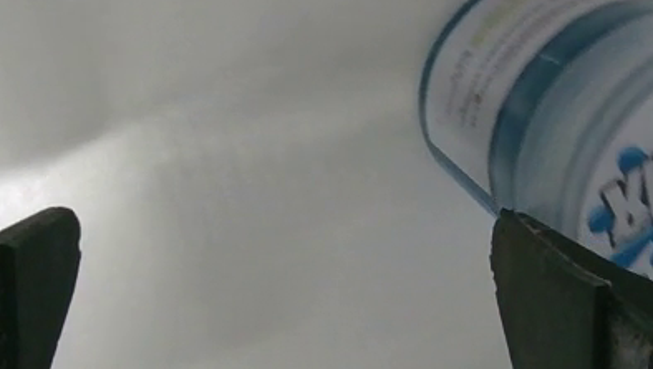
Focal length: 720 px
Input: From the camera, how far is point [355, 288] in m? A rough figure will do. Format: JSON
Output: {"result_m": 0.21}
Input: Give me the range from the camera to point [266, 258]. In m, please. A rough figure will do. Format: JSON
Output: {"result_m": 0.20}
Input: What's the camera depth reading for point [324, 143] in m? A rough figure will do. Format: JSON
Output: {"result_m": 0.19}
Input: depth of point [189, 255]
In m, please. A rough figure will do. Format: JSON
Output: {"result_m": 0.19}
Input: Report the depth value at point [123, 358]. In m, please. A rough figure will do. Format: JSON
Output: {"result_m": 0.20}
